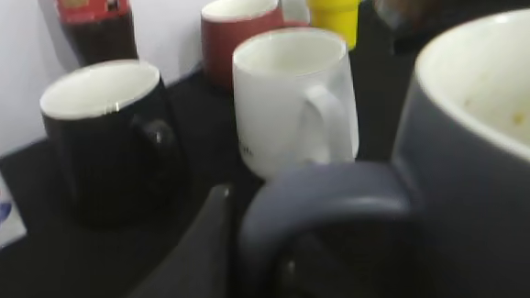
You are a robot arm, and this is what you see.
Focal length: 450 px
I need the width of the black mug near (x=113, y=132). [centimeters] Tell me briefly.
The black mug near (x=113, y=132): about 7.9 centimeters.
Estimate the real-world distance between the black mug near (x=113, y=132) and the red mug near (x=237, y=31). [centimeters] Tell me briefly.
They're about 18.5 centimeters apart.
what length is the black mug near (x=113, y=132)
[centimeters] Tell me briefly.
11.8 centimeters end to end.
Need the closer of the red mug near (x=237, y=31) and the black mug near (x=113, y=132) to the camera. Tell me briefly.
The black mug is nearer the lens.
please estimate depth for the white mug near (x=296, y=104)
[centimeters] Tell me briefly.
Maybe 28.6 centimeters.
